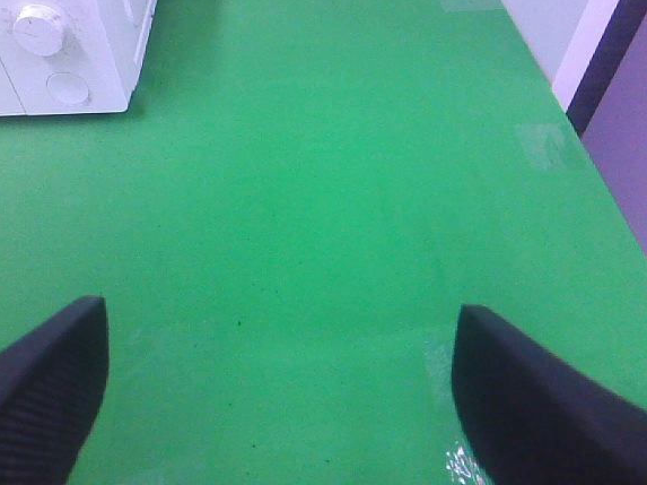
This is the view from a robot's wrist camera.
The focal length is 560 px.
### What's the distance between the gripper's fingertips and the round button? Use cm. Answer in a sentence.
The distance separating the round button from the fingertips is 43.8 cm.

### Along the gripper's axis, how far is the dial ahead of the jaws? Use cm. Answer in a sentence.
For the fingertips to be even with the dial, the arm must advance 35.2 cm.

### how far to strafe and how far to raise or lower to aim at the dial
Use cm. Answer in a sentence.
To aim the arm at the dial, jog it 17.9 cm to the left and 3.4 cm up.

